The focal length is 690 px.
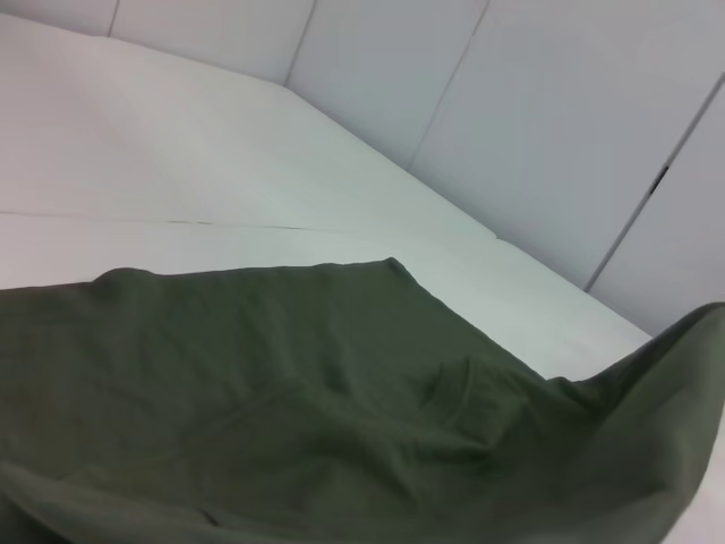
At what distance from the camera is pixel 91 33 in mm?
1092

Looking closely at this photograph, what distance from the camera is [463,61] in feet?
3.889

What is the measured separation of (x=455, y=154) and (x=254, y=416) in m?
0.879

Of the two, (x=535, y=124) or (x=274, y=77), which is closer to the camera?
(x=535, y=124)

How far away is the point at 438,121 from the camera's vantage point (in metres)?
1.222

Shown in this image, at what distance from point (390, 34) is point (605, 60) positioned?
0.409 meters

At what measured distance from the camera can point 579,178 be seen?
106.0cm

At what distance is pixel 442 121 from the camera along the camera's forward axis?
1217 millimetres

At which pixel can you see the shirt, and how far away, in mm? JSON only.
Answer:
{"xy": [284, 387], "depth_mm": 455}

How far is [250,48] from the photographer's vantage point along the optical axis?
51.78 inches

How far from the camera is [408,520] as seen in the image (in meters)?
0.391

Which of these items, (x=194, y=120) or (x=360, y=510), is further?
(x=194, y=120)

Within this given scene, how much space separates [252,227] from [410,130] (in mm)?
644

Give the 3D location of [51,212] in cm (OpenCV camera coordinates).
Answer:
(-23.5, -5.0, 53.8)

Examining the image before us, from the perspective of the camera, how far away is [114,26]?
43.83 inches

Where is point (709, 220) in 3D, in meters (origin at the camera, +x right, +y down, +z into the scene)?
(0.481, -0.077, 0.946)

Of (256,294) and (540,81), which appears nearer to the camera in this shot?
(256,294)

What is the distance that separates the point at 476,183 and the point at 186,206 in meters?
0.641
